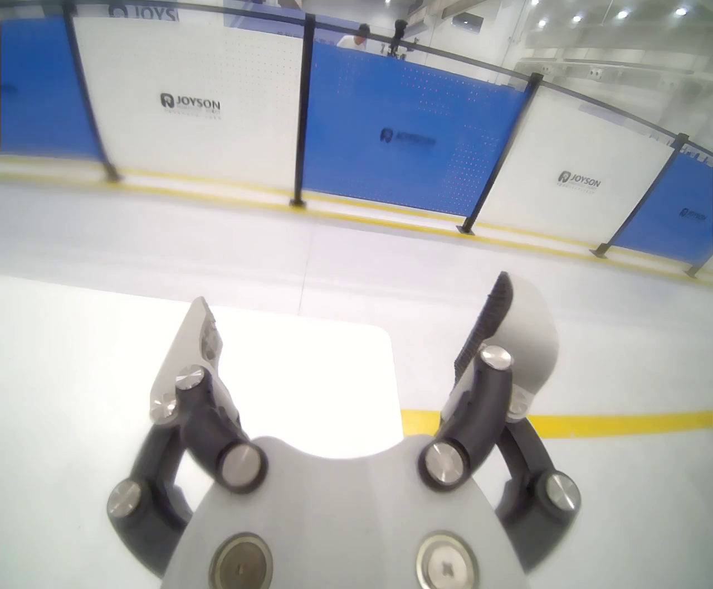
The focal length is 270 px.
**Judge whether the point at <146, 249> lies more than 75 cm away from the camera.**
yes

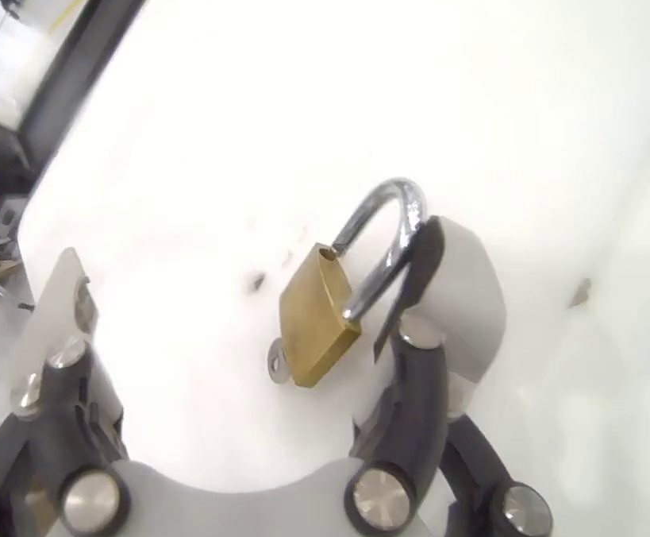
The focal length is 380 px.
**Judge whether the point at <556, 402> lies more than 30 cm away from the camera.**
no

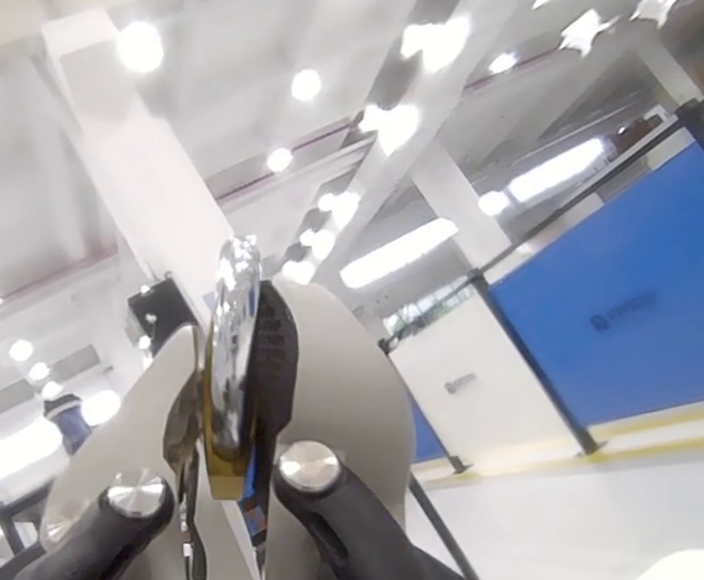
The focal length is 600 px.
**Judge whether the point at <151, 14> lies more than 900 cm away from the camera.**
no

